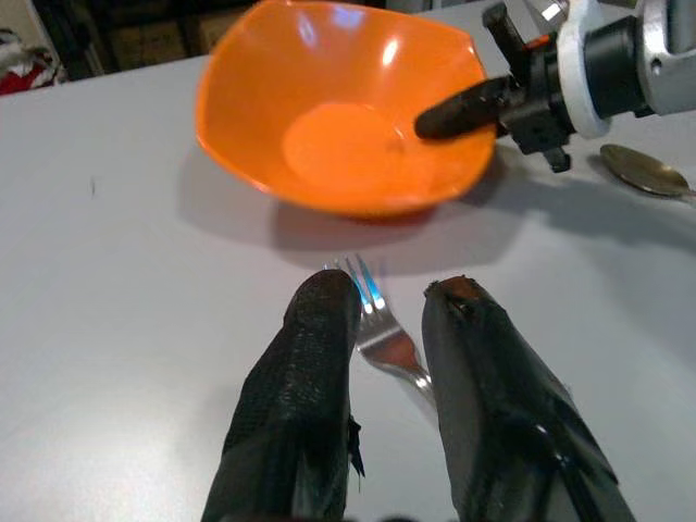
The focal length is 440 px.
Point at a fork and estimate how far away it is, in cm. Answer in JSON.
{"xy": [385, 345], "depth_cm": 21.5}
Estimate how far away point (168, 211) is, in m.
0.30
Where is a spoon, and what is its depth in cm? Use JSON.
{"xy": [636, 169], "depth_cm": 31.8}
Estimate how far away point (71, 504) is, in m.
0.17
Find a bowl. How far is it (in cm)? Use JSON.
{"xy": [315, 89], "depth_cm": 35.9}
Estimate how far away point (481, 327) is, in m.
0.07
